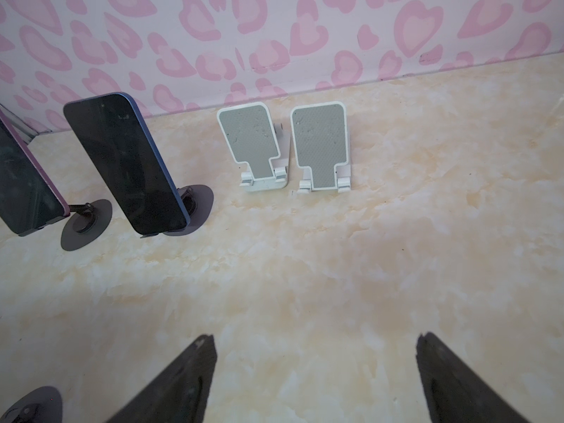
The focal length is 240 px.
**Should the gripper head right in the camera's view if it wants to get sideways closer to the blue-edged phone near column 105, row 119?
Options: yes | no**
no

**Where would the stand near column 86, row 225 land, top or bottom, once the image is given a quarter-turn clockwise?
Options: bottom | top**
top

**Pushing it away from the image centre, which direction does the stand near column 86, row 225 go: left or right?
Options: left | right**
left

